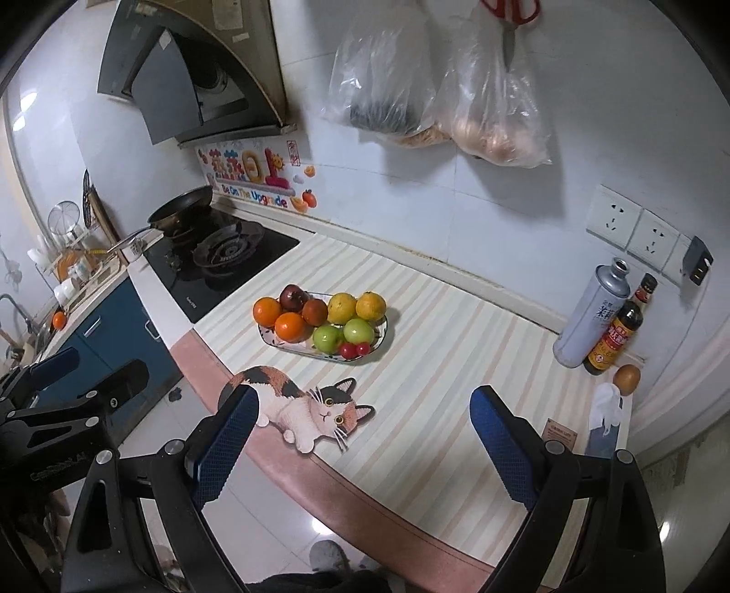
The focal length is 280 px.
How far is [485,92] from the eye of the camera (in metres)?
0.258

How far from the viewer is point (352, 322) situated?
531 millimetres

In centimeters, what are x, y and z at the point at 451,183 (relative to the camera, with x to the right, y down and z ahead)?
(17.2, -24.9, 49.3)

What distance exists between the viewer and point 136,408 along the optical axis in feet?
3.872

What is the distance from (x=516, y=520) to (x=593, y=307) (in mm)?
370

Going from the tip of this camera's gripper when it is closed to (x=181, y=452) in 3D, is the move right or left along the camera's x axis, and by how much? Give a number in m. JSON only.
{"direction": "left", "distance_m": 0.059}

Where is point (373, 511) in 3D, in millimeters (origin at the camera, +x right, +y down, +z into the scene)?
(17, 302, 346)

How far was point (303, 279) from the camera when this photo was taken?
0.714 metres

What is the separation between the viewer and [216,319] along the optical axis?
0.647 metres

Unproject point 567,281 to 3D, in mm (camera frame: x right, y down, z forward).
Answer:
(407, -57, 452)

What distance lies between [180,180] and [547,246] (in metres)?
1.481

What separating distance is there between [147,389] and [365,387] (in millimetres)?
1479

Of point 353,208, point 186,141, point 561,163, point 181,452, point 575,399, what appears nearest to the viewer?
point 181,452

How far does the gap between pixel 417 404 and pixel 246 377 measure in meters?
0.338

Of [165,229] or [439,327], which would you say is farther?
[165,229]

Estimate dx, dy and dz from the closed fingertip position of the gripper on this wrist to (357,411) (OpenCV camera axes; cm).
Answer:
(-1.0, 13.8, 33.8)

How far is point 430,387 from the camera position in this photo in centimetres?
48.4

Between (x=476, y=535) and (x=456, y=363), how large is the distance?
0.321 meters

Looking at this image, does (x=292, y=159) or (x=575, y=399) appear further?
(x=292, y=159)

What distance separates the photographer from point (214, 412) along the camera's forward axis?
0.477m

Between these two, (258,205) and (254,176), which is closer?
(254,176)

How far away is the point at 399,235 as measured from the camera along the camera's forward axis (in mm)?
676

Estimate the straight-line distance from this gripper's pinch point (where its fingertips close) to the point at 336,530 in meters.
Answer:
0.357

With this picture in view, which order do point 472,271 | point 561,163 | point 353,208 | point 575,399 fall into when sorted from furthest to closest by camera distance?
point 353,208 → point 472,271 → point 575,399 → point 561,163

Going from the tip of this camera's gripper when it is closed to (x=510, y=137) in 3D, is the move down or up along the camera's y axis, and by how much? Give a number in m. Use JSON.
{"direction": "up", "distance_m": 0.269}

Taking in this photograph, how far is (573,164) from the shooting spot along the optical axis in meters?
0.310

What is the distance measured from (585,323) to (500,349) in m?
0.186
